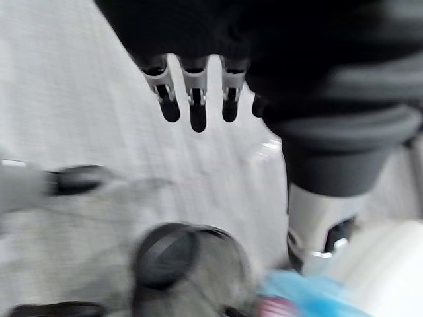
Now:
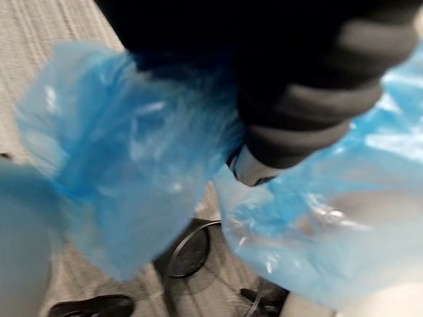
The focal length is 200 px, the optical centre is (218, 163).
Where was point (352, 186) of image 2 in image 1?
hidden
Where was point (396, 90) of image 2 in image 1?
hidden
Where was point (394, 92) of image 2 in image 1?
hidden
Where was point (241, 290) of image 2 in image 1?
[226, 308]
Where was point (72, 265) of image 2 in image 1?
[41, 263]
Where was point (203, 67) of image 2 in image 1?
moved
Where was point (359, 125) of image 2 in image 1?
hidden
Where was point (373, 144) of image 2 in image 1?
hidden
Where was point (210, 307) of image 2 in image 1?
out of view
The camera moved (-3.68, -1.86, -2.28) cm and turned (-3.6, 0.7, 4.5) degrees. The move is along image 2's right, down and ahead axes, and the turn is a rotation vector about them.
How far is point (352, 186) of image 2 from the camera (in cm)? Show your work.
Same point in image 1: hidden, so can't triangulate
Depth ≈ 12.7 cm
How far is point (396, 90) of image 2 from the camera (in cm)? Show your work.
Same point in image 1: hidden, so can't triangulate
Depth ≈ 11.5 cm
